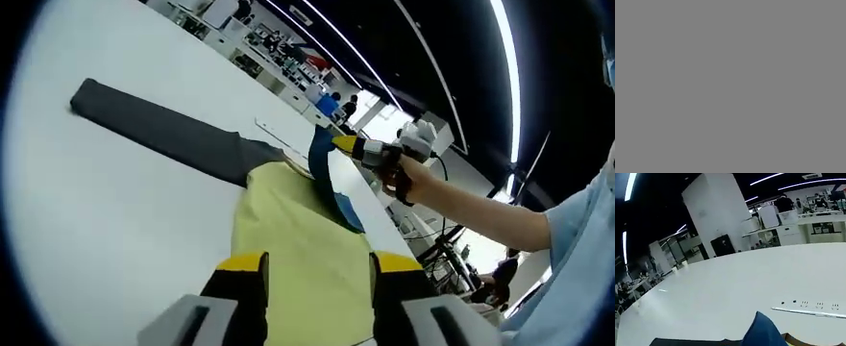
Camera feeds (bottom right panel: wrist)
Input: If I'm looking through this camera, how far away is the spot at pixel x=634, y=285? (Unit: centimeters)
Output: 384.4
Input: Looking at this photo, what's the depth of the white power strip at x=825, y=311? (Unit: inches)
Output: 8.9
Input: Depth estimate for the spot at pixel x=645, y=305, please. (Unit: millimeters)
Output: 841
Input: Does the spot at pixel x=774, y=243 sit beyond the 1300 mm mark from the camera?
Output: Yes
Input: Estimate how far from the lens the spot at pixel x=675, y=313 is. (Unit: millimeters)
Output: 511
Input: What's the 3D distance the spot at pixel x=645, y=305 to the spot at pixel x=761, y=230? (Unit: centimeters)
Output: 211.4
